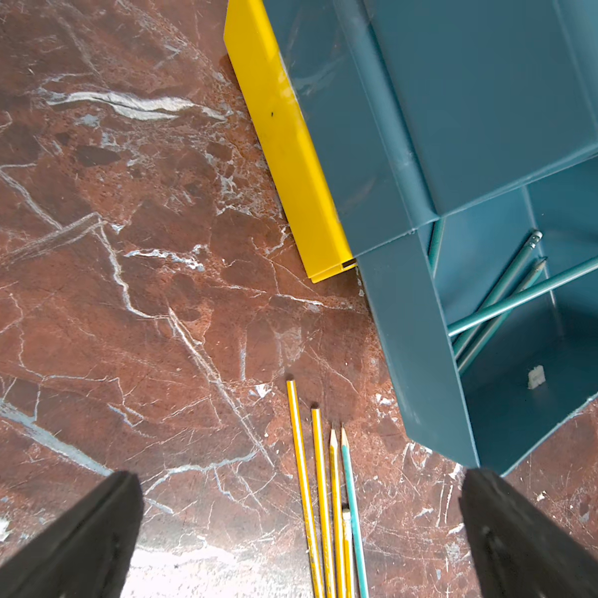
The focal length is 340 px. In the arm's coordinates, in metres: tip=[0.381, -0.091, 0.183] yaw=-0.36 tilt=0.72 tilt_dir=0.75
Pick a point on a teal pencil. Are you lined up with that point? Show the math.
Teal pencil: at (347, 462)
Spot straight below the gripper: (216, 406)
Gap right in the image: about 0.111 m
Gap up in the image: about -0.048 m
Image right, in the arm's axes = (cos(yaw), sin(yaw)) = (cos(-0.36), sin(-0.36)) = (0.936, -0.352)
Image up, in the arm's axes = (-sin(yaw), cos(yaw)) = (0.352, 0.936)
Move = gap right * image right + gap up * image up = 0.111 * (0.936, -0.352) + (-0.048) * (0.352, 0.936) = (0.087, -0.084) m
Goal = tip + move = (0.381, -0.091) + (0.087, -0.084) = (0.468, -0.175) m
Distance to move = sqrt(0.087^2 + (-0.084)^2) = 0.121 m
Lined up (within 0.02 m)? 0.121 >= 0.02, so no
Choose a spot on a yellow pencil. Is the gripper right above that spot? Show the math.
Yellow pencil: at (290, 384)
Spot straight below the gripper: (216, 406)
Gap right in the image: about 0.059 m
Gap up in the image: about 0.013 m
Image right, in the arm's axes = (cos(yaw), sin(yaw)) = (cos(-0.36), sin(-0.36)) = (0.936, -0.352)
Image up, in the arm's axes = (-sin(yaw), cos(yaw)) = (0.352, 0.936)
Move = gap right * image right + gap up * image up = 0.059 * (0.936, -0.352) + 0.013 * (0.352, 0.936) = (0.060, -0.009) m
Goal = tip + move = (0.381, -0.091) + (0.060, -0.009) = (0.441, -0.100) m
Distance to move = sqrt(0.060^2 + (-0.009)^2) = 0.061 m
Lined up (within 0.02 m)? 0.061 >= 0.02, so no
